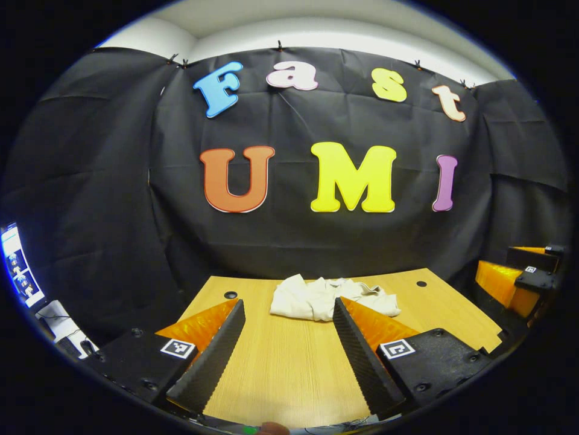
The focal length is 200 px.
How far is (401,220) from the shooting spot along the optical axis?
708 mm

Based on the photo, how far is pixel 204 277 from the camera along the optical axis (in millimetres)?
825

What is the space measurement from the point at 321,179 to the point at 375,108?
44.0cm

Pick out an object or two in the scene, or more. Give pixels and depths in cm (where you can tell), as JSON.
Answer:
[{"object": "cream-coloured cloth garment", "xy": [325, 298], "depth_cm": 58.7}, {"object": "light wooden table", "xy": [284, 368]}]

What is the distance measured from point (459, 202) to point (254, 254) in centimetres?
102.6

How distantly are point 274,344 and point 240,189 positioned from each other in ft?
2.00

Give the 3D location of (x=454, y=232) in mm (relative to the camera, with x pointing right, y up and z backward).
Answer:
(842, -81, -716)

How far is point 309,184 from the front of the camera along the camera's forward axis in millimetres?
710

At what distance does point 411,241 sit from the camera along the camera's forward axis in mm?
742

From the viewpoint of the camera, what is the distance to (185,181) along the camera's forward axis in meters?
0.69

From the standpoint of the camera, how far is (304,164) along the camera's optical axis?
0.70 m

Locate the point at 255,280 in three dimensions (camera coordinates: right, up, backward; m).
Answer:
(-0.149, -0.310, -0.789)

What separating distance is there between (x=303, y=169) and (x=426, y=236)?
0.66 m

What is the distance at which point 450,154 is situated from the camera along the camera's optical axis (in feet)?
2.08

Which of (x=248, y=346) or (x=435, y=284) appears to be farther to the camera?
(x=435, y=284)

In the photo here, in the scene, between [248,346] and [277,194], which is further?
[277,194]

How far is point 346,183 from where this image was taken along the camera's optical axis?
69.5cm

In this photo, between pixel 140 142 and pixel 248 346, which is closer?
pixel 248 346
